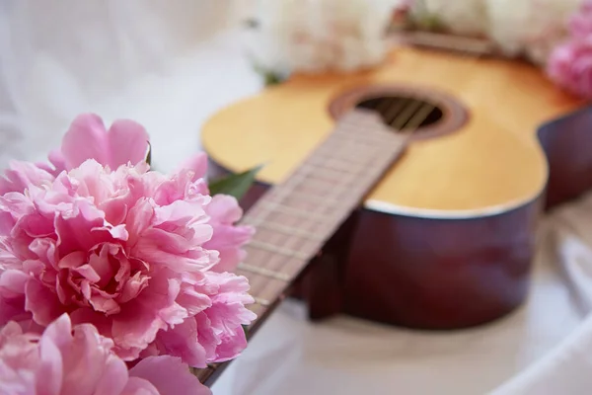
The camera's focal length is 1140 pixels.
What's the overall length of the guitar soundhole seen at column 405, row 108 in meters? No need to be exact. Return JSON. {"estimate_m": 0.11}
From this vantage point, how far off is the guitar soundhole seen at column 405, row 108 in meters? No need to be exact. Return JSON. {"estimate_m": 0.94}
